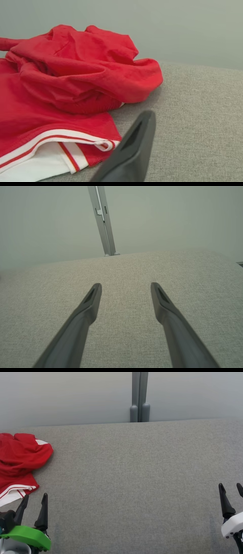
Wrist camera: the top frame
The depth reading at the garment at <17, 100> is 10 inches.
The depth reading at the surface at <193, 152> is 9 inches.
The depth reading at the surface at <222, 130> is 10 inches.
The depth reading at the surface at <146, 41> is 27 inches.
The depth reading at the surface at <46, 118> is 9 inches.
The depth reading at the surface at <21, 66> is 11 inches.
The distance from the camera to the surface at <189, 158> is 9 inches.
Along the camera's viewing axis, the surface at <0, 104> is 10 inches out.
